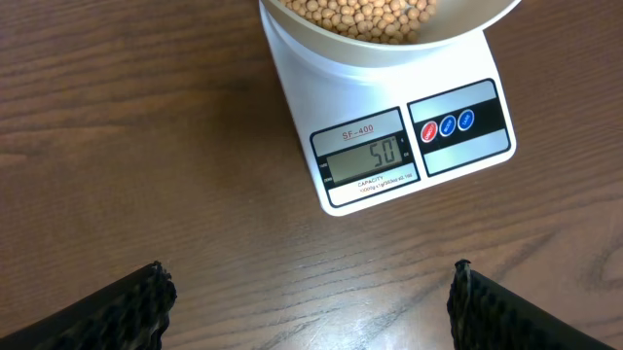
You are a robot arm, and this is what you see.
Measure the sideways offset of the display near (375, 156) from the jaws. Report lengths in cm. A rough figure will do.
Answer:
right 4 centimeters
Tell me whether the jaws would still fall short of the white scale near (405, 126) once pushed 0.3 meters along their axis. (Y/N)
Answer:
N
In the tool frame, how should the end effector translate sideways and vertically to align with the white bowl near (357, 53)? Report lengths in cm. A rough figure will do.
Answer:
right 2 centimeters and up 6 centimeters
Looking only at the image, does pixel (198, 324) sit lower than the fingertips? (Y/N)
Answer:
Y
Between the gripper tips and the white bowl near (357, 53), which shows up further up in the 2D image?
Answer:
the white bowl near (357, 53)
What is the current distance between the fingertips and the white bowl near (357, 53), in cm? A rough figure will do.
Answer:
11 centimeters
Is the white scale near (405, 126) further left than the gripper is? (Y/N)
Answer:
N
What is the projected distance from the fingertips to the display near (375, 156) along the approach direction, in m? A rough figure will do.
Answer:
0.14 meters
